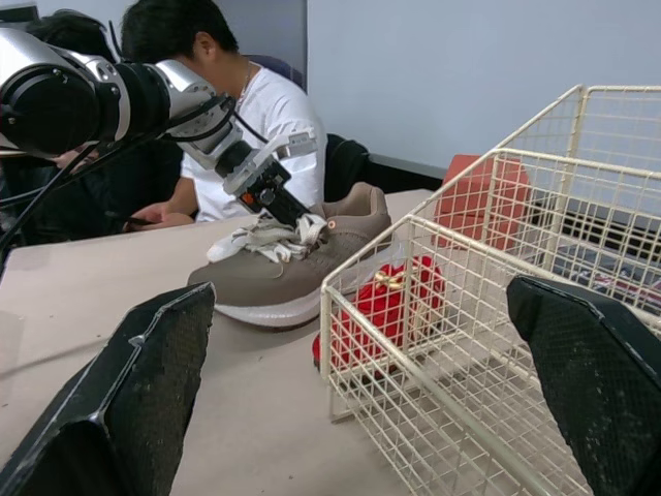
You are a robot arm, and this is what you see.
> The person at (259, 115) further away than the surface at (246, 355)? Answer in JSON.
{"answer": true}
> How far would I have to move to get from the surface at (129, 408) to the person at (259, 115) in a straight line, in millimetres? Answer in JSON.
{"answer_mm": 942}
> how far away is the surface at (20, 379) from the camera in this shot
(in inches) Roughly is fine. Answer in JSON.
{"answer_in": 13}
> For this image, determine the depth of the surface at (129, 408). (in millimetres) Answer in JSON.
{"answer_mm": 60}
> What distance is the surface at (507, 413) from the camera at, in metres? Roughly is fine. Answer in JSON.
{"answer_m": 0.29}
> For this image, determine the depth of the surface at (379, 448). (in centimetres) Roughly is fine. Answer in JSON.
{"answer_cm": 27}
